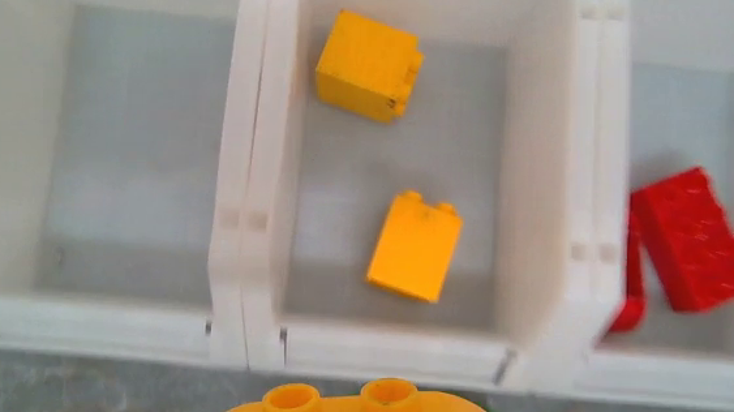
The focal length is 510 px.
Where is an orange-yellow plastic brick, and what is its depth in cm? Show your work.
Position in the image: (369, 65)
Endpoints: (324, 51), (413, 84)
Apparent size = sqrt((413 - 324)^2 + (84 - 51)^2) = 95 px
Physical size ≈ 4.4 cm
Distance from the camera = focal length * physical size / apparent size = 510 * 4.4 / 95 = 23.6 cm
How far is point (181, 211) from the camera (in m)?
0.251
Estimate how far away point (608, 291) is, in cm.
17.4
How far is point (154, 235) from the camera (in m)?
0.249
